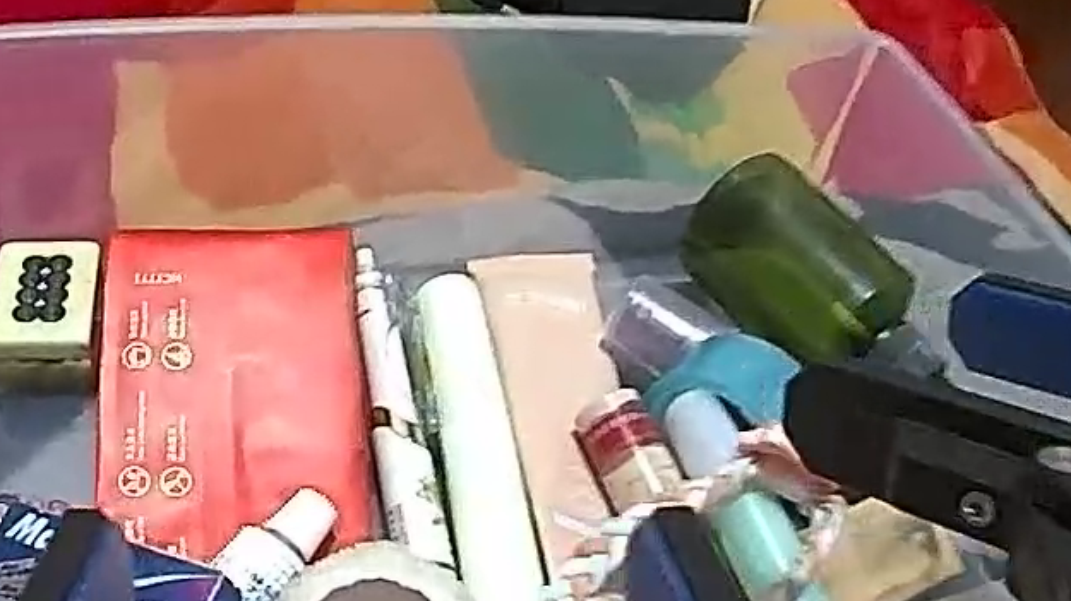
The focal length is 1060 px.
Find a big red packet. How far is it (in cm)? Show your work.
Pixel: (233, 386)
Endpoints: (99, 396), (368, 393)
Span in the image = sqrt((368 - 99)**2 + (396 - 393)**2) = 269 px
True span ~ 5.5 cm
Depth = focal length * true span / span in the image = 1060 * 5.5 / 269 = 21.7 cm
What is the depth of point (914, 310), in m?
0.253
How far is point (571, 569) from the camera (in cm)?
19.5
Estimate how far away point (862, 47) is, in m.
0.258
